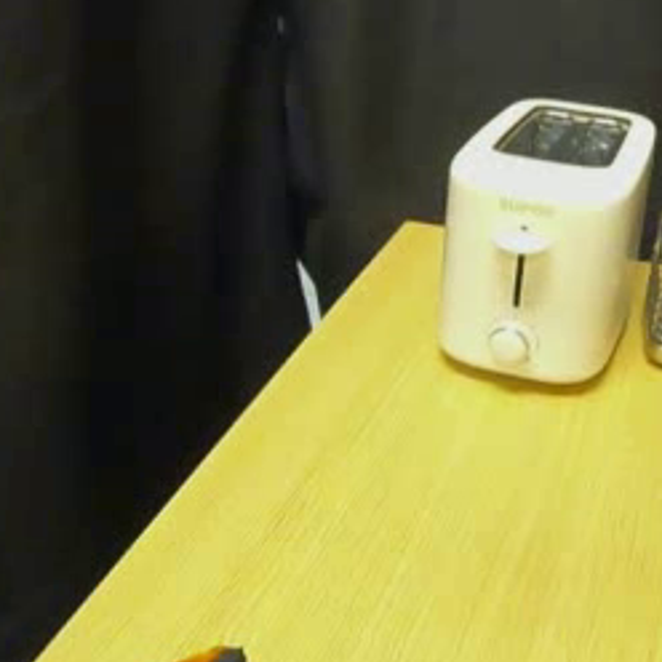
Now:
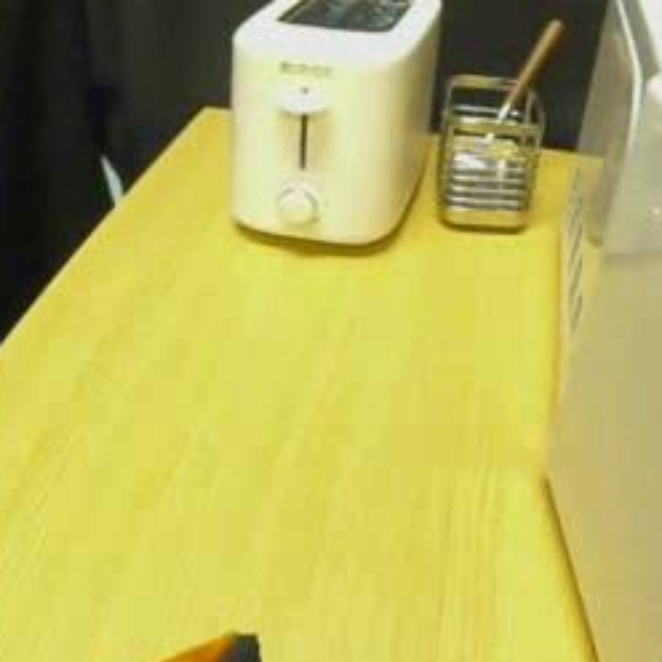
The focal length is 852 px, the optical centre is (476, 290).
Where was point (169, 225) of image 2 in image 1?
[372, 348]
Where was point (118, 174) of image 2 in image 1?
[317, 287]
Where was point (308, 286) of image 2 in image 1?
[515, 423]
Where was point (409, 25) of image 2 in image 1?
[628, 158]
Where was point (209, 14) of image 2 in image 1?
[415, 127]
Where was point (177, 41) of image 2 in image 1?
[382, 154]
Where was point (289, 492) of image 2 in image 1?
[486, 654]
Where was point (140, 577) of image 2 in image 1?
out of view
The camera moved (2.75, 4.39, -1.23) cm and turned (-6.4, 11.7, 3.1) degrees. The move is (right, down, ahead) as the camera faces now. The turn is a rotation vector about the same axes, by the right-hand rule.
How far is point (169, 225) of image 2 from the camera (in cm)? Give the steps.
In image 1: (372, 348)
Lens distortion: too large to triangulate
Depth by eye: about 58.1 cm
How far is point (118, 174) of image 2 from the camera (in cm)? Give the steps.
In image 1: (317, 287)
Lens distortion: too large to triangulate
Depth by eye: about 80.0 cm
